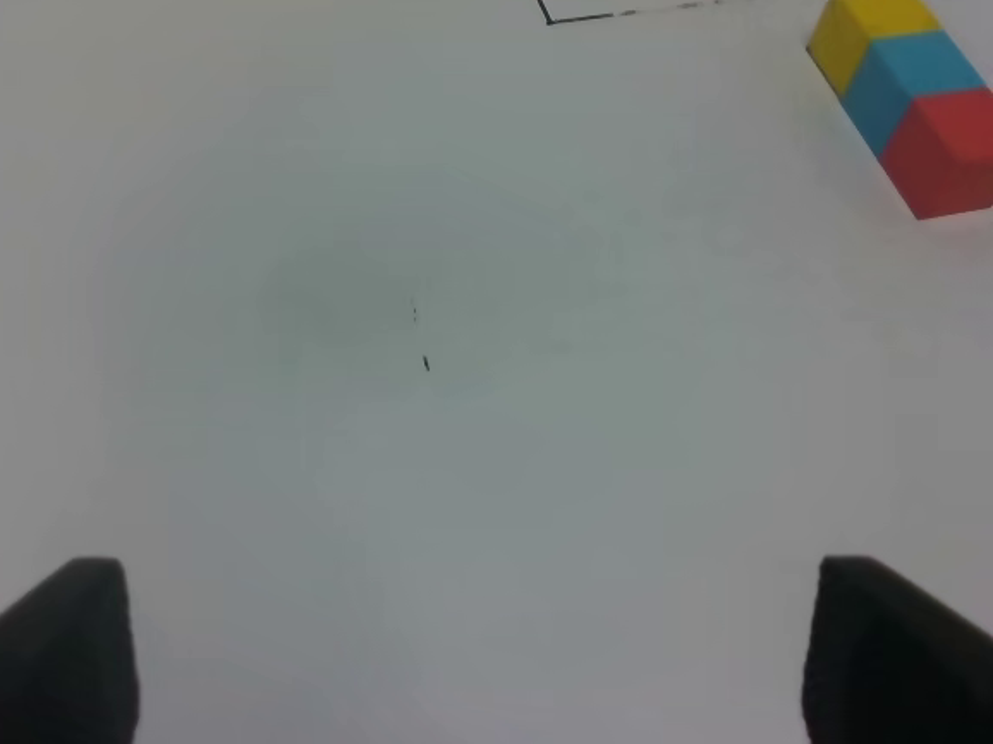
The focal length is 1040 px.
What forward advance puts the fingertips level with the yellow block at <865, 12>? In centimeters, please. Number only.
40.6

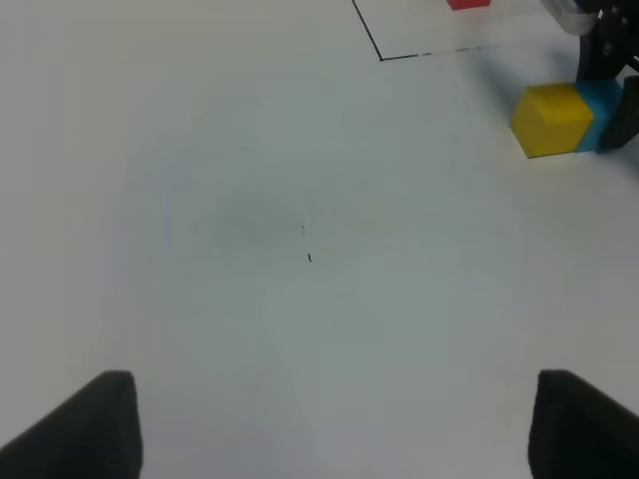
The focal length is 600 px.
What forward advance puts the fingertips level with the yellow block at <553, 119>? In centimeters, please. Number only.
34.1

